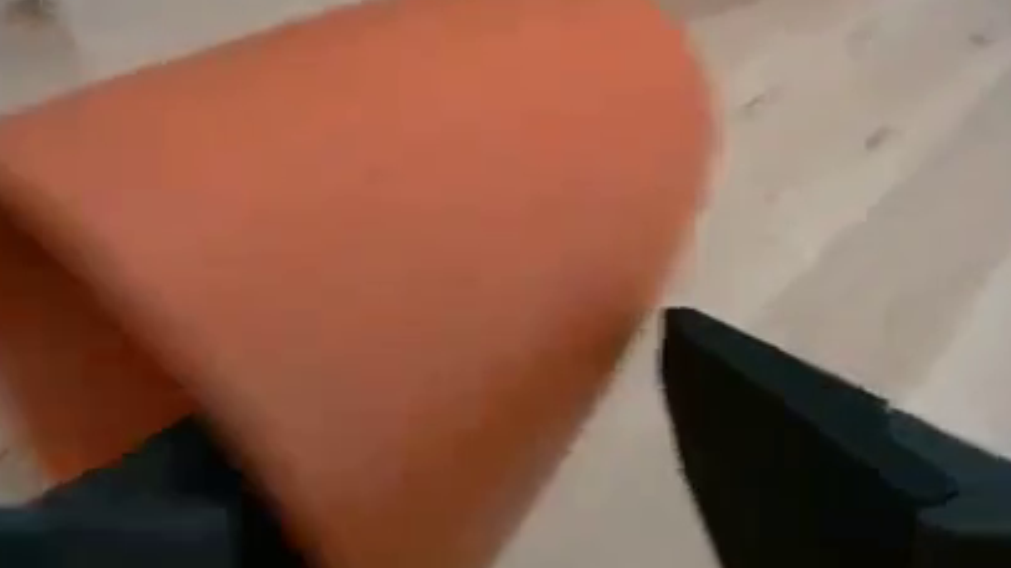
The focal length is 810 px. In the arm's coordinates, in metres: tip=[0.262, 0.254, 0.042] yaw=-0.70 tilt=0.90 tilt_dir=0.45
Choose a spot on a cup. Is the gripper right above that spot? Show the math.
Cup: at (367, 225)
Spot straight below the gripper: (521, 347)
Error right in the image ≈ -0.030 m
Error up in the image ≈ 0.003 m
Image right, in the arm's axes = (cos(yaw), sin(yaw)) = (cos(-0.70), sin(-0.70)) = (0.765, -0.644)
Image up, in the arm's axes = (-sin(yaw), cos(yaw)) = (0.644, 0.765)
Move = error right × image right + error up × image up = -0.030 × (0.765, -0.644) + 0.003 × (0.644, 0.765) = (-0.021, 0.022) m
Goal = tip + move = (0.262, 0.254) + (-0.021, 0.022) = (0.241, 0.276) m
Distance to move = √((-0.021)² + 0.022²) = 0.030 m
Lined up (within 0.02 m)? 0.030 ≥ 0.02, so no
